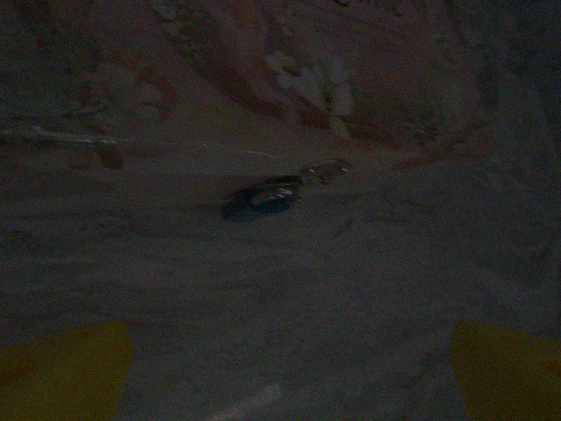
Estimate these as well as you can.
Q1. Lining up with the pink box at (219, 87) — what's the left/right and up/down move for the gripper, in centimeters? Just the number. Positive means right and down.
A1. -1.9, -6.2

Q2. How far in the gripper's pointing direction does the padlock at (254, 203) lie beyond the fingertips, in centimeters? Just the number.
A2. 6.4

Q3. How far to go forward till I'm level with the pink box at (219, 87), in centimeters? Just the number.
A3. 3.0

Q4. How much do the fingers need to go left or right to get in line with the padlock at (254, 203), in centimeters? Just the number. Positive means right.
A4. -1.5

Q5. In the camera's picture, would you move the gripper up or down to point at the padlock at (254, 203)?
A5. up

